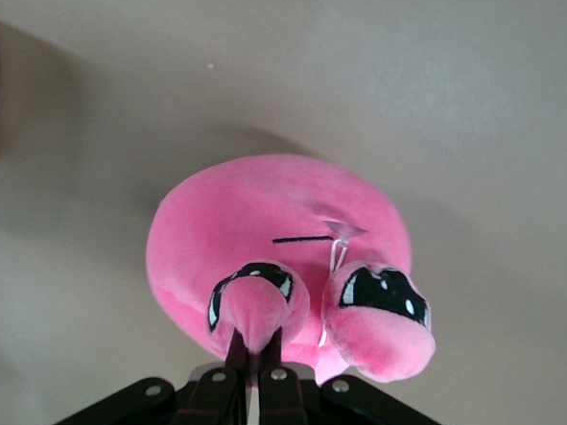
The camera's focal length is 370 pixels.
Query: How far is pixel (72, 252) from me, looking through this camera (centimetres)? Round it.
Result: Approximately 49 cm.
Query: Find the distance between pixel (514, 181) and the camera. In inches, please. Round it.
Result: Approximately 16 in.
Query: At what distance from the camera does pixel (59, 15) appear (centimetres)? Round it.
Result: Approximately 39 cm.
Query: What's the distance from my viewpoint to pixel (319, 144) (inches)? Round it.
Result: Approximately 16 in.
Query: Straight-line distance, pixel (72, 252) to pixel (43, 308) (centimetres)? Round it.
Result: Approximately 11 cm.
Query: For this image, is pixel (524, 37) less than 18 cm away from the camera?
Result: No.
